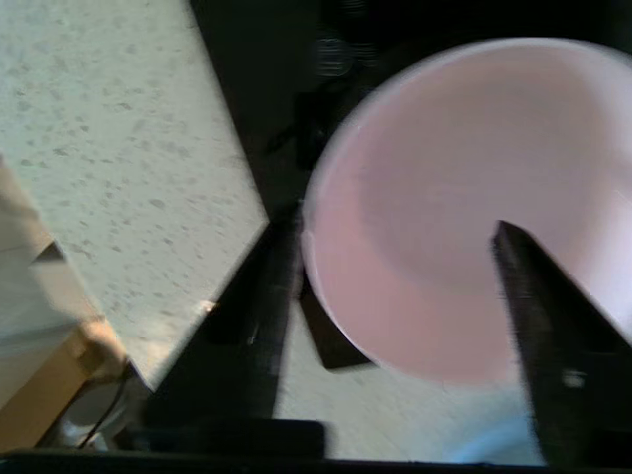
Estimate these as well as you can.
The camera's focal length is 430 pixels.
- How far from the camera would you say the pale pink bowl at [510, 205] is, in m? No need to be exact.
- 0.18 metres
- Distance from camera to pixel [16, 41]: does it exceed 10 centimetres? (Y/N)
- Y
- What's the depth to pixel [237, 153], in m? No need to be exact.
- 0.20 metres
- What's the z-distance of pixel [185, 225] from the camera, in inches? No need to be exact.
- 9 inches
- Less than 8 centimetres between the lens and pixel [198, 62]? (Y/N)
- N
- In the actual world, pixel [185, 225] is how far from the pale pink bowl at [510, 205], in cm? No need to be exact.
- 15 centimetres
